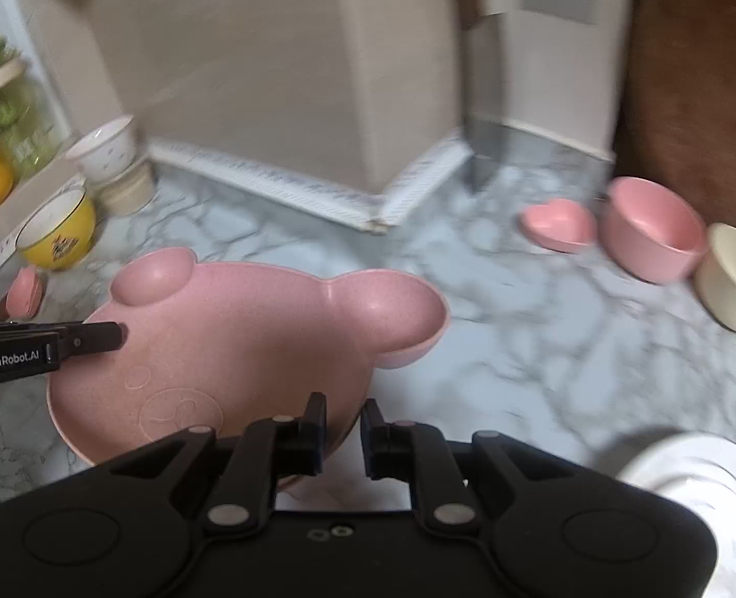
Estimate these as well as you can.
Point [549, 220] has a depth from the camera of 35.3 centimeters.
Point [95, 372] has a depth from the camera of 17.1 centimeters.
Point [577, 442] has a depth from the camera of 22.6 centimeters.
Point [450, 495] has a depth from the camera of 6.2 centimeters.
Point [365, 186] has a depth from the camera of 29.0 centimeters.
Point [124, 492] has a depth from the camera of 5.2 centimeters.
